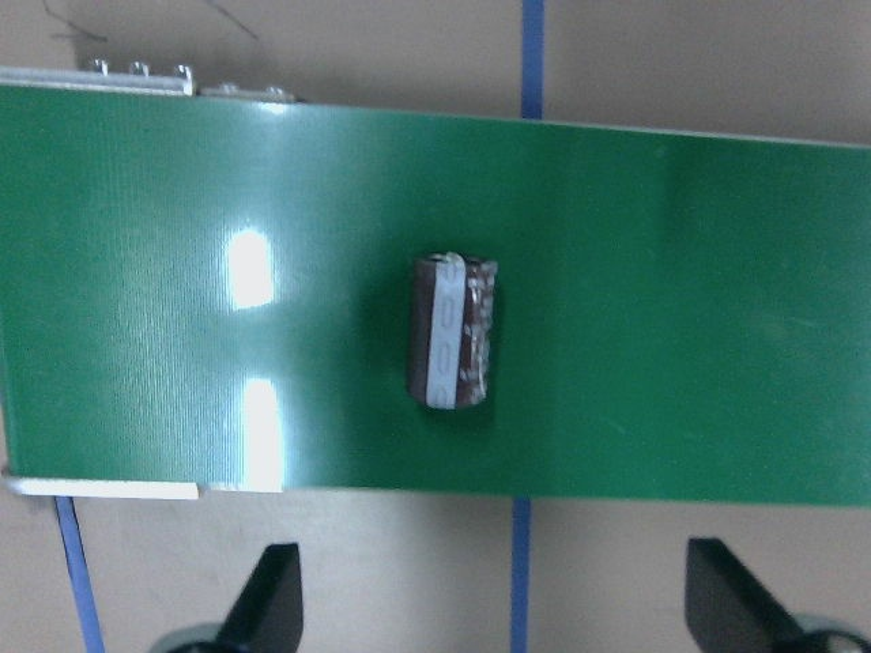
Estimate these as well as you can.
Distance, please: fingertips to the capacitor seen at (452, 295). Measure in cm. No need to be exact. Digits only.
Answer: 10
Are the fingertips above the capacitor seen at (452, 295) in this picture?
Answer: no
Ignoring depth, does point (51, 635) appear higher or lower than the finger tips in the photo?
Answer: lower
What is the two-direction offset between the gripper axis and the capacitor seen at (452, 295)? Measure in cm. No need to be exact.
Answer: left by 1 and up by 6
